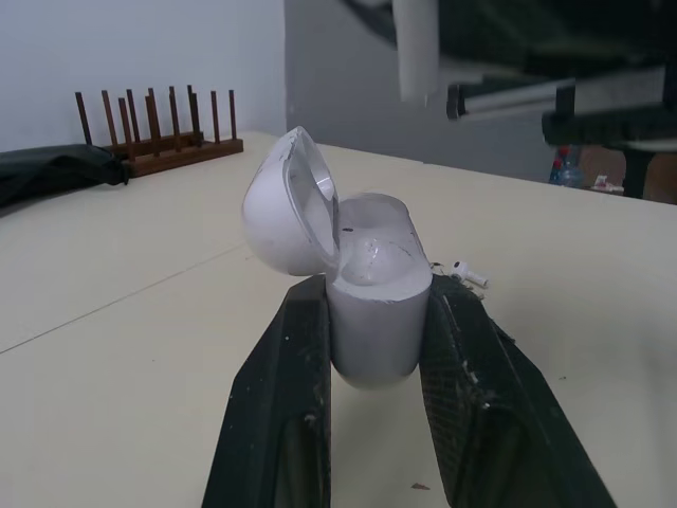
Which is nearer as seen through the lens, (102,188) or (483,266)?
(483,266)

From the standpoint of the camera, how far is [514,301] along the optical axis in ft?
0.97

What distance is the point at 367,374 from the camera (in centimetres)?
8.3

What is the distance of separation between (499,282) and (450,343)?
270 millimetres

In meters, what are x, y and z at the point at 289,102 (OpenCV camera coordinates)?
(-0.124, -0.379, 1.030)

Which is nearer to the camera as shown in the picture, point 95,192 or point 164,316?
point 164,316

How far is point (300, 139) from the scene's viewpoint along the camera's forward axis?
3.82 inches

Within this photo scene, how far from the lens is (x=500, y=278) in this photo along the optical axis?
32.3 centimetres

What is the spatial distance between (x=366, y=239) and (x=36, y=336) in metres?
0.25

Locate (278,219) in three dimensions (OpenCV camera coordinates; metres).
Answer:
(-0.011, -0.006, 0.076)

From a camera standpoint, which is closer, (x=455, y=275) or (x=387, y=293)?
(x=387, y=293)

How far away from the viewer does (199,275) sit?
1.038ft

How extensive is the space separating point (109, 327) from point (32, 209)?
276 mm

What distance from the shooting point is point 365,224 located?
9.4cm

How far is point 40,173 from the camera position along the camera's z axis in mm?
462

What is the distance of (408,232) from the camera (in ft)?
0.31

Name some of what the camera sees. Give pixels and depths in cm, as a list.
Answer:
- white earbud case [374, 302]: 7.6 cm
